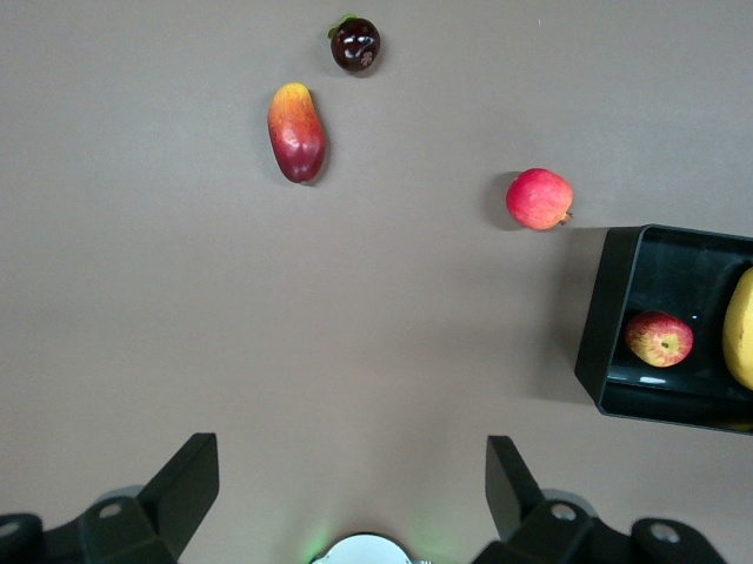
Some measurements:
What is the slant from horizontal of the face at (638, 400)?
Roughly 88°.
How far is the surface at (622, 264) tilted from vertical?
Roughly 4°.
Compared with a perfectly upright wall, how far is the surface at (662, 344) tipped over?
Roughly 77°.
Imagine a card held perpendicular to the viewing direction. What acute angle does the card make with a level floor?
Roughly 11°.
